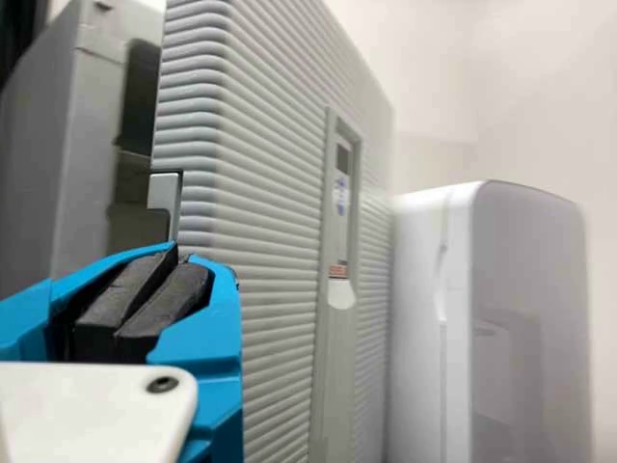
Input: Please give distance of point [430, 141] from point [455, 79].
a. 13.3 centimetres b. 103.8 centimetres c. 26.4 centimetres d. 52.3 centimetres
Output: a
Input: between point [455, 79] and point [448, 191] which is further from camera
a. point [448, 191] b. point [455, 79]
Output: b
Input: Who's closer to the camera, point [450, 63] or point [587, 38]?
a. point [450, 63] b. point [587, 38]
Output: b
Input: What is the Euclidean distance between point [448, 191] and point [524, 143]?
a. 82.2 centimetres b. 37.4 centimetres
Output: b
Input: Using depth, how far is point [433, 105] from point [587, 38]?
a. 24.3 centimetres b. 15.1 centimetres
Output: a
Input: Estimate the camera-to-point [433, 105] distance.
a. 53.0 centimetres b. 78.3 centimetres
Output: b
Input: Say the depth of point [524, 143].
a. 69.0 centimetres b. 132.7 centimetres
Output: a
